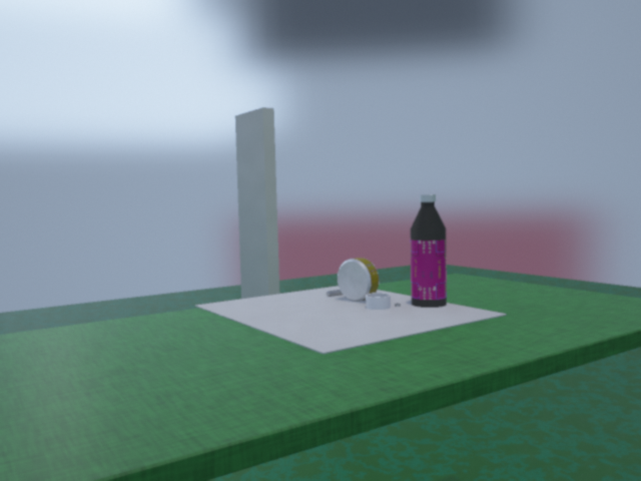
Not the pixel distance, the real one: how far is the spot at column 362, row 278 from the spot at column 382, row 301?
8.2 cm
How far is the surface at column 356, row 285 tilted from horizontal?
90°
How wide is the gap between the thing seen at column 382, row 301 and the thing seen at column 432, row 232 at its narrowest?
4.3 cm
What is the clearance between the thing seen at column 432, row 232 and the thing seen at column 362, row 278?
6.5 cm
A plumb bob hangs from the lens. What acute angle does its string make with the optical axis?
85°
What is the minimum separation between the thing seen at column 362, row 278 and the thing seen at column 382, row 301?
1.7 cm
